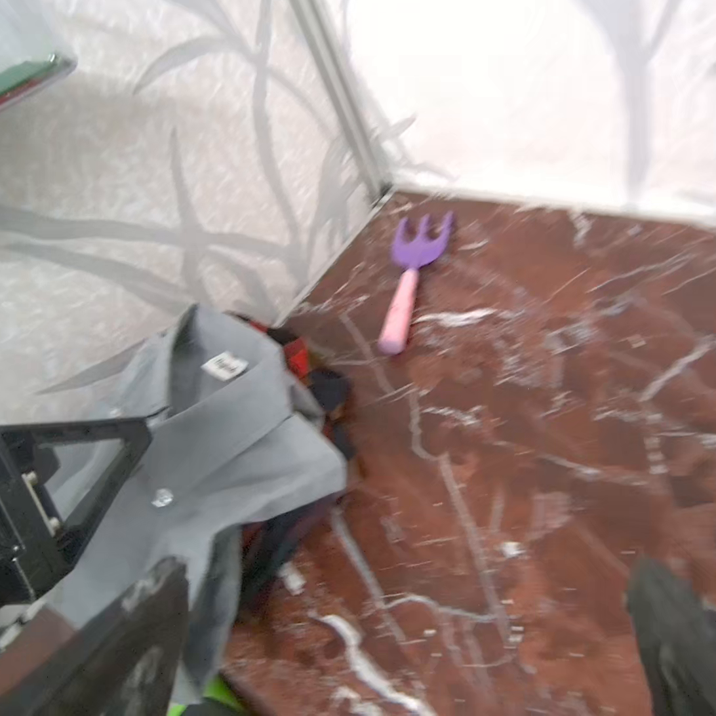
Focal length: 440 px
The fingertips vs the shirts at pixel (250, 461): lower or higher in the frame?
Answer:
In the frame, the fingertips appear lower than the shirts at pixel (250, 461).
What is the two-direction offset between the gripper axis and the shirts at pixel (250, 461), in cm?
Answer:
Move the gripper 10.8 centimetres left and 13.9 centimetres down.
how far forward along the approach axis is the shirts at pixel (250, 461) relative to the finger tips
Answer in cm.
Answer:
About 18.5 centimetres along the axis.
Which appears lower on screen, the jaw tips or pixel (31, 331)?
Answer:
The jaw tips are lower in the image.
